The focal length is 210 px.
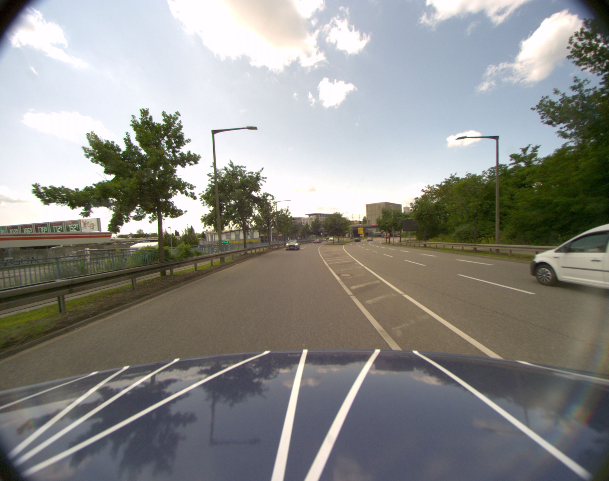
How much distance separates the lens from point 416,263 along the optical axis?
14.0 meters

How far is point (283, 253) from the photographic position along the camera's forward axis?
2504 cm

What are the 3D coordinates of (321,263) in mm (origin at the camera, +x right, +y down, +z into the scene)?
(1074, 1464, 14915)

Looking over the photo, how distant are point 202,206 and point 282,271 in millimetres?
15026

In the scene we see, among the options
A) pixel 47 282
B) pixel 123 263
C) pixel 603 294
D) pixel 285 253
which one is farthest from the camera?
pixel 285 253

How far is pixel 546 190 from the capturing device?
17685 millimetres

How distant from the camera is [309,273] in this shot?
10937 mm

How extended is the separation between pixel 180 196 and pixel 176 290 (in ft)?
14.6

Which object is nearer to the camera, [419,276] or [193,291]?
[193,291]

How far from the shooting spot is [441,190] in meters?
48.6

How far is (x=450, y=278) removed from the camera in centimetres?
858

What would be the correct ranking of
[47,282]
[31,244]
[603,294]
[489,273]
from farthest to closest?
[31,244]
[489,273]
[47,282]
[603,294]

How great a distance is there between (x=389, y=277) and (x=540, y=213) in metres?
18.0

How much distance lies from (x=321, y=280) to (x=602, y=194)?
2014cm

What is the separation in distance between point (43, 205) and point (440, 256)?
23053mm

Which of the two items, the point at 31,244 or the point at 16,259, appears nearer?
the point at 31,244

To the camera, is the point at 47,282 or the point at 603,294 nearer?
the point at 603,294

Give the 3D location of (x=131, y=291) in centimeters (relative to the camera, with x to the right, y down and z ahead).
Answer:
(-531, 147, 651)

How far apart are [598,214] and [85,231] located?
36675 mm

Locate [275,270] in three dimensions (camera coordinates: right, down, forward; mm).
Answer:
(-1690, 1537, 11755)

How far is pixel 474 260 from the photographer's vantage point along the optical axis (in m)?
14.8

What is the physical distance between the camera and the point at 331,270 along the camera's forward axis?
38.3ft

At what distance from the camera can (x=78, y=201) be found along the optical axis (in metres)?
6.23
